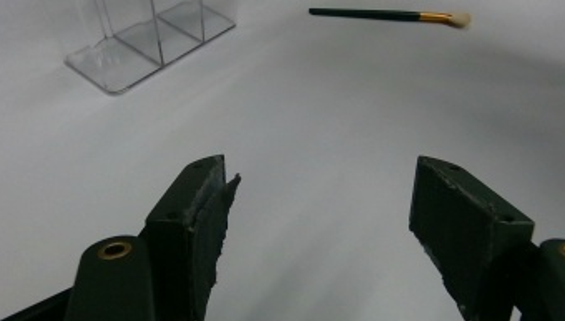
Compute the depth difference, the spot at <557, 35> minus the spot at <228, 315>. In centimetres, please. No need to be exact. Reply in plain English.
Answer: The gap is 19 cm.
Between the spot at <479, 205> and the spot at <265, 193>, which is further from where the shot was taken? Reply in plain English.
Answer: My answer is the spot at <265, 193>.
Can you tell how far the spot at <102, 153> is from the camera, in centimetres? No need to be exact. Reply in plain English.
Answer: Around 21 cm.
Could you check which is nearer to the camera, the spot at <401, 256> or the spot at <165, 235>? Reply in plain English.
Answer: The closer one is the spot at <165, 235>.
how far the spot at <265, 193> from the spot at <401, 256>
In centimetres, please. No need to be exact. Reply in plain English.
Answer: Roughly 8 cm.
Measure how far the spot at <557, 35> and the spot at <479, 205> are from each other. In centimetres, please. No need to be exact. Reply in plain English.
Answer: About 40 cm apart.
